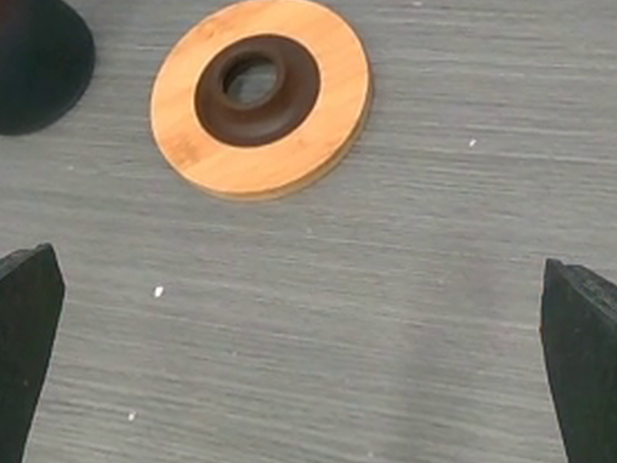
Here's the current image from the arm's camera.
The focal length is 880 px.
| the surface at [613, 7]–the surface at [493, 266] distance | 152 millimeters |
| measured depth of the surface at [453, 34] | 456 millimeters |
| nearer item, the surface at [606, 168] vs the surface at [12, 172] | the surface at [606, 168] |
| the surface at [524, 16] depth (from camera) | 450 millimeters |
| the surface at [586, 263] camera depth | 394 millimeters |
